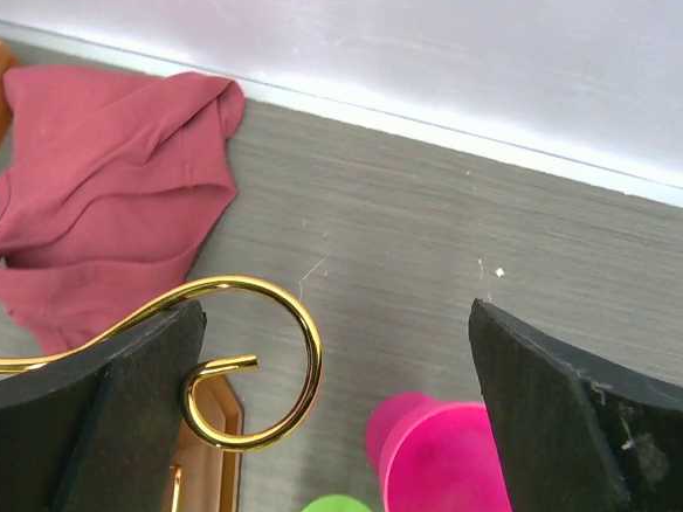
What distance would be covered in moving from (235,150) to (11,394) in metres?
0.37

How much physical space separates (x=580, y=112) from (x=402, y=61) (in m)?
0.16

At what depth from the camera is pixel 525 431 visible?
4.16 inches

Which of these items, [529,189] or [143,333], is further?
[529,189]

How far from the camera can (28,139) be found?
0.40 meters

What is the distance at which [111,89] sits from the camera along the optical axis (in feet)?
1.31

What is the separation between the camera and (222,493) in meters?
0.33

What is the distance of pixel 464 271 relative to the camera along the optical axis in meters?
0.41

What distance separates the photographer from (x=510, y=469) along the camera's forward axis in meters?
0.12

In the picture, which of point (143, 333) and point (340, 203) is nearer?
point (143, 333)

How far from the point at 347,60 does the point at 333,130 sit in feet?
0.21

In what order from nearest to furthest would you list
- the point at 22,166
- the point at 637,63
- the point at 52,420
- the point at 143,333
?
the point at 52,420, the point at 143,333, the point at 637,63, the point at 22,166

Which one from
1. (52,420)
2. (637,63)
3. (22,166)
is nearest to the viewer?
(52,420)

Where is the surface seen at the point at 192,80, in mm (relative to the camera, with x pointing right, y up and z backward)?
(-133, 158, -409)

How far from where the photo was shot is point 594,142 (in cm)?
41.6

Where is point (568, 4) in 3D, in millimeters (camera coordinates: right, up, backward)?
(144, 160, -289)

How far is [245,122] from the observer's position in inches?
16.94

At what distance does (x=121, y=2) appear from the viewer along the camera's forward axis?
1.296ft

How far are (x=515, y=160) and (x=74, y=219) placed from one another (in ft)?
1.30

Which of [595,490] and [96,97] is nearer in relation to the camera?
[595,490]

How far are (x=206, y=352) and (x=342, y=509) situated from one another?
0.539ft

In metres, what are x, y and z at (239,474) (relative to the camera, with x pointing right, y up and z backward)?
(-0.080, -0.172, -0.359)

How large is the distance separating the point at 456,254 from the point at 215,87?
0.864ft
